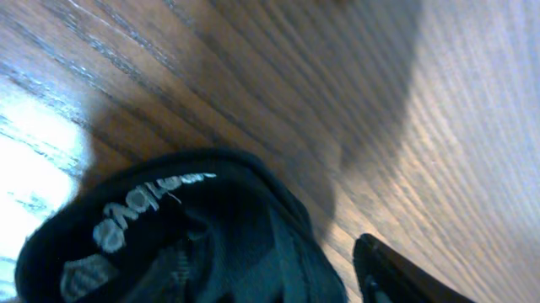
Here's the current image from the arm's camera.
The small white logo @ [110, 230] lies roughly 0.051 m from the fingertips.
